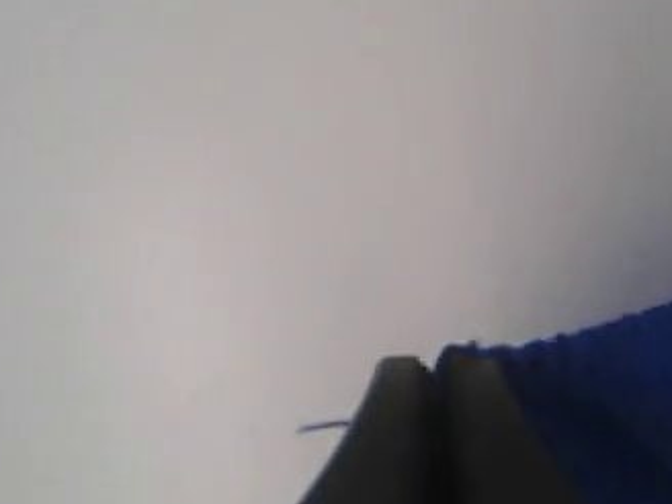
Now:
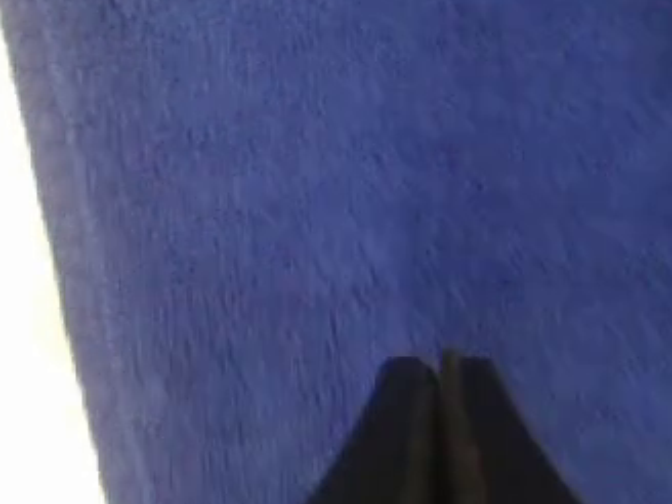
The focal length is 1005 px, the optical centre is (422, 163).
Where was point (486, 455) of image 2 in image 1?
on the gripper
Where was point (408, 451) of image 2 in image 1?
on the gripper
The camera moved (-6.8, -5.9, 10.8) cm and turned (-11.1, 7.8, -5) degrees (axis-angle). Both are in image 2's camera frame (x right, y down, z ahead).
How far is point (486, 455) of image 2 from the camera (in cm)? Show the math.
In image 1: it moves with the camera, so can't triangulate
Depth: about 9.1 cm
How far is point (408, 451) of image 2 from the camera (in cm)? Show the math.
In image 1: it moves with the camera, so can't triangulate
Depth: about 9.2 cm
